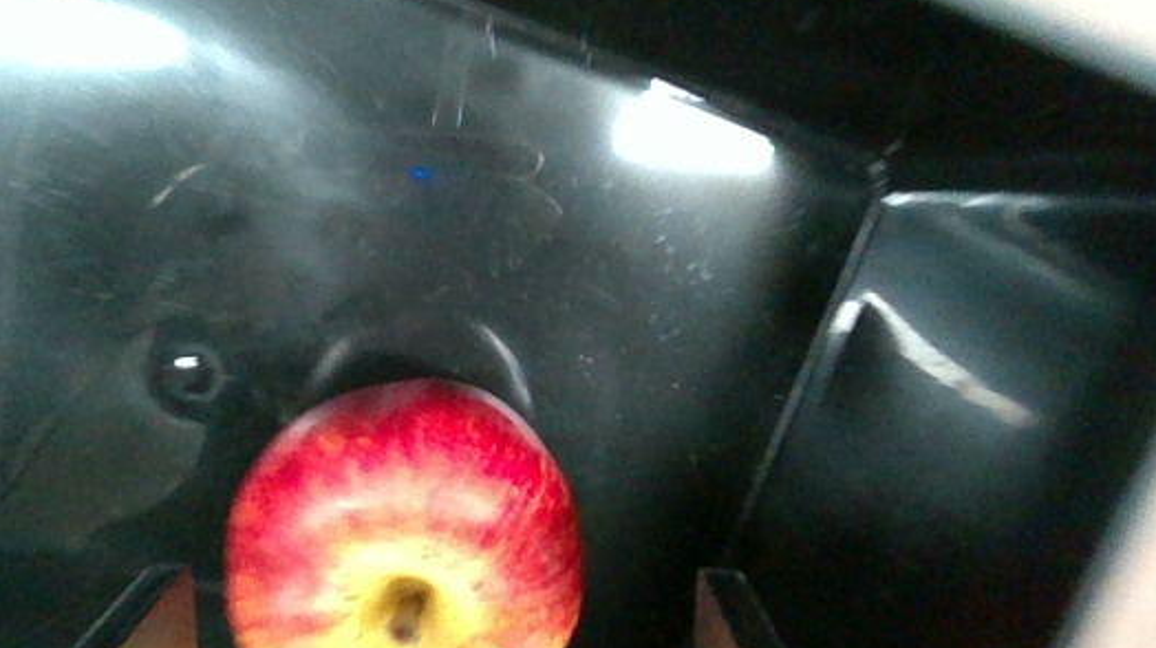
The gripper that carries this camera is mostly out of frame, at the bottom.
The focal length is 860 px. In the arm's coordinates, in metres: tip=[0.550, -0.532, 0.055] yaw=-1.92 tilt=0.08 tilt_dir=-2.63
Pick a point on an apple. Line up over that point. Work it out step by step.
Apple: at (407, 567)
Going straight down, the gripper lands at: (445, 616)
Gap right in the image ≈ -0.006 m
Gap up in the image ≈ 0.015 m
Image right, in the arm's axes = (cos(yaw), sin(yaw)) = (cos(-1.92), sin(-1.92)) = (-0.342, -0.940)
Image up, in the arm's axes = (-sin(yaw), cos(yaw)) = (0.940, -0.342)
Move = gap right · image right + gap up · image up = -0.006 · (-0.342, -0.940) + 0.015 · (0.940, -0.342) = (0.016, 0.001) m
Target = tip + move = (0.550, -0.532) + (0.016, 0.001) = (0.566, -0.531) m
Length of the move = √(0.016² + 0.001²) = 0.016 m
Lined up before the move (within 0.02 m)? 0.016 < 0.02, so yes
